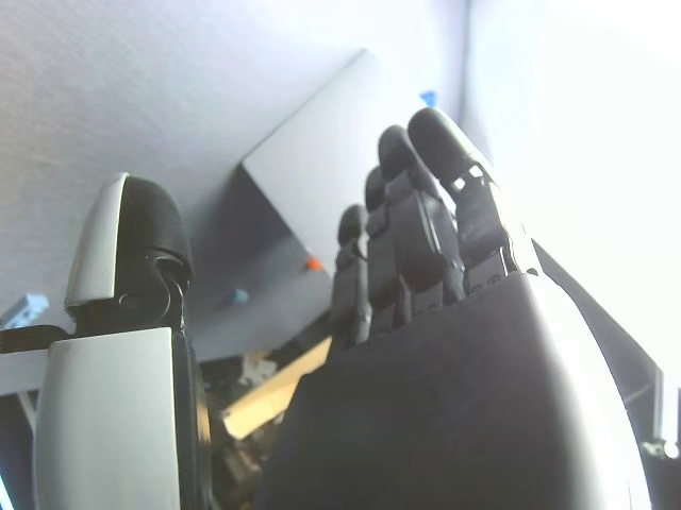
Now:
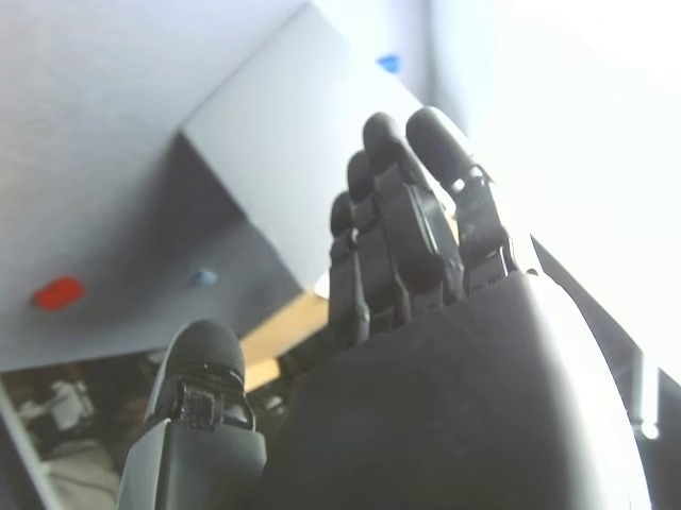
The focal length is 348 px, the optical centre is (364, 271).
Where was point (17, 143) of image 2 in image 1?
[101, 179]
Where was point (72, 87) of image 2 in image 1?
[157, 128]
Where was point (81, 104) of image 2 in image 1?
[161, 143]
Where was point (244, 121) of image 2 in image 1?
[303, 158]
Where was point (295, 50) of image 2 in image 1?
[352, 92]
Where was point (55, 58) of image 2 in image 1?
[147, 104]
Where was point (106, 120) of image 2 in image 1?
[180, 156]
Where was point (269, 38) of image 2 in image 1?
[327, 81]
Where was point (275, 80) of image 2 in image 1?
[333, 120]
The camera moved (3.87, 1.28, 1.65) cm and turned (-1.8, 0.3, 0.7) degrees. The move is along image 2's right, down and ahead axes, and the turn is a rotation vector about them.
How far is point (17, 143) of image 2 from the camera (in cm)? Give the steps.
Same point in image 1: (101, 179)
Lens distortion: too large to triangulate
Depth ≈ 21.0 cm
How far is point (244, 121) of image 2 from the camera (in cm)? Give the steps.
Same point in image 1: (303, 158)
Lens distortion: small
Corrected for the turn = (303, 158) rotated by (1.8, -0.3, -0.7) degrees = (299, 146)
Disparity in x = 299 - 244 = 55 px
Pixels from centre = 299 - 364 = -65 px
Depth = (focal length · move right - pixels from centre · move ahead) / disparity = (348 · 3.87 - (-65) · 1.65) / 55 = (1346.76 - (-107.25)) / 55 = 1454.01 / 55 = 26.4 cm
